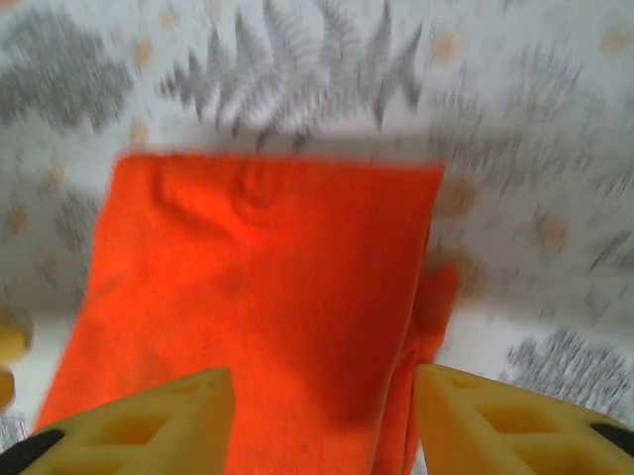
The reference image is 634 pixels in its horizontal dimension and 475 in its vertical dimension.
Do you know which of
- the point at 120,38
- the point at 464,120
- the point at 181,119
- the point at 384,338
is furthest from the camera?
the point at 120,38

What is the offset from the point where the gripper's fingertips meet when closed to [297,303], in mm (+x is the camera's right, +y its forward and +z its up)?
(-10, 53, 11)

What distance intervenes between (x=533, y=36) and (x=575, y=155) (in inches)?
2.60

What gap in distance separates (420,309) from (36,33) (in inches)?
12.53

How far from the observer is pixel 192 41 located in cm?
23.8

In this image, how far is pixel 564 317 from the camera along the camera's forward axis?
0.16m

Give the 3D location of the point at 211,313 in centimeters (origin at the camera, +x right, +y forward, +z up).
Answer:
(-4.3, 15.4, -3.0)

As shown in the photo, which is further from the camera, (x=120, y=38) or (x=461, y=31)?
(x=120, y=38)

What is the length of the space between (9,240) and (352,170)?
223 mm

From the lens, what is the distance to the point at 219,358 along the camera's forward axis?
148 millimetres

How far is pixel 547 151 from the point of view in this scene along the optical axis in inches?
7.01

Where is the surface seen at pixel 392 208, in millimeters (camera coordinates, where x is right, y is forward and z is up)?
(28, 149, 11)

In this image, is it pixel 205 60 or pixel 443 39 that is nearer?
pixel 443 39

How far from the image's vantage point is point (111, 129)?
0.24m

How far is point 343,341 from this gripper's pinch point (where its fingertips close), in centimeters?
4.7

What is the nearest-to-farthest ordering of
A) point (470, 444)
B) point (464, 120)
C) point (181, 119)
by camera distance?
point (470, 444), point (464, 120), point (181, 119)

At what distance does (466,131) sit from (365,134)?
50 millimetres

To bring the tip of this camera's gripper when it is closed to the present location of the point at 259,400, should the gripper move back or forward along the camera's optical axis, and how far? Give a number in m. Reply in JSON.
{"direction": "forward", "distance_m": 0.047}

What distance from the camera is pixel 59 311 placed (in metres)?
0.22

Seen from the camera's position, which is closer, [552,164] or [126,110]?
[552,164]

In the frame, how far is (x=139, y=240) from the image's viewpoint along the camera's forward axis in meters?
0.16

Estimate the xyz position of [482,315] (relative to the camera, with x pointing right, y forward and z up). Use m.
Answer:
(0.072, 0.170, -0.034)

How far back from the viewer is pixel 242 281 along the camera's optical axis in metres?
0.15

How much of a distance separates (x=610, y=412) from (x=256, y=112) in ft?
0.71

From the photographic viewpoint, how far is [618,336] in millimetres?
157

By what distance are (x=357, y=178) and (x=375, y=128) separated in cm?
5.7

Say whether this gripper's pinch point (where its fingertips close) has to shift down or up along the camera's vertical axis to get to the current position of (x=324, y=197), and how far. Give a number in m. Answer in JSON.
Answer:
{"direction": "up", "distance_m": 0.051}
